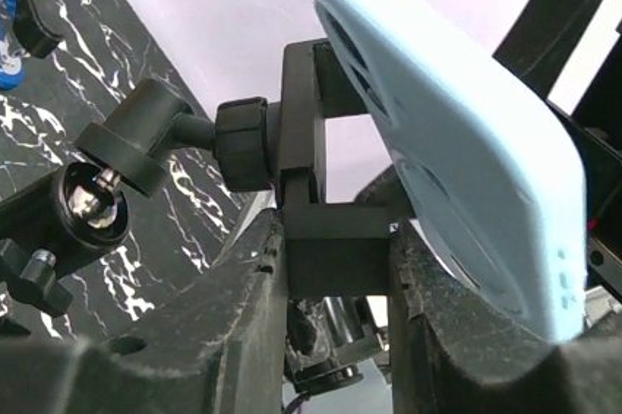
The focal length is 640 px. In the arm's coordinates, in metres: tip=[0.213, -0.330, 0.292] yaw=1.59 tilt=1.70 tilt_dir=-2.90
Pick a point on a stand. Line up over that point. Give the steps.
Stand: pixel (302, 147)
Where the gripper would land: (337, 227)
Gap right in the image ≈ -0.015 m
Gap up in the image ≈ 0.015 m
Image right, in the arm's axes = (cos(yaw), sin(yaw)) = (cos(1.59), sin(1.59)) = (-0.019, 1.000)
Image up, in the arm's axes = (-sin(yaw), cos(yaw)) = (-1.000, -0.019)
Move = gap right × image right + gap up × image up = -0.015 × (-0.019, 1.000) + 0.015 × (-1.000, -0.019) = (-0.015, -0.015) m
Target = tip + move = (0.213, -0.330) + (-0.015, -0.015) = (0.198, -0.345) m
Distance to move = √((-0.015)² + (-0.015)²) = 0.021 m
Already lined up (within 0.02 m)? 0.021 ≥ 0.02, so no
